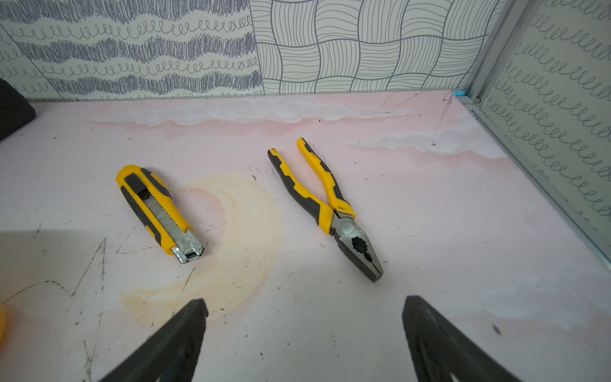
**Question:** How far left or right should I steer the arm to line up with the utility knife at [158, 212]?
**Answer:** left by 14.2 centimetres

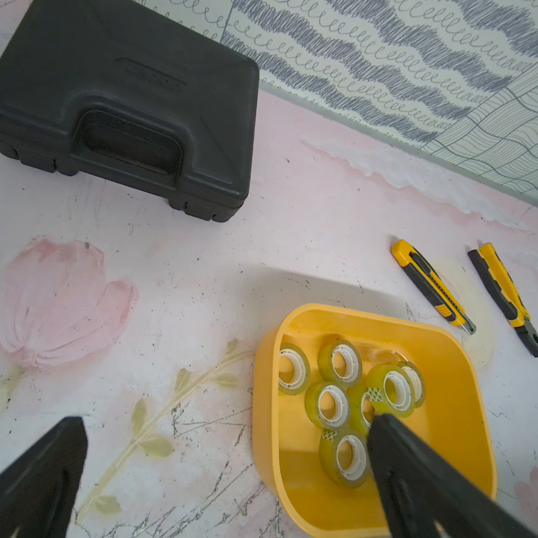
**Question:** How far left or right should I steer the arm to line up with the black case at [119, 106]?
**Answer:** left by 9.6 centimetres

